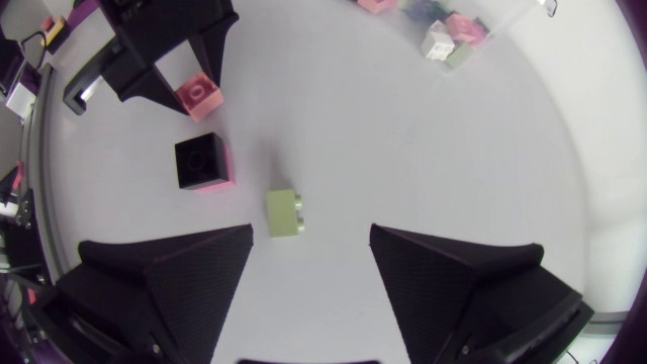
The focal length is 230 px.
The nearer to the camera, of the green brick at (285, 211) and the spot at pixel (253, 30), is the green brick at (285, 211).
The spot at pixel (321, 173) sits 7 in from the camera.
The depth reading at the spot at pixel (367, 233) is 7 in.
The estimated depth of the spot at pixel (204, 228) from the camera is 7 in.
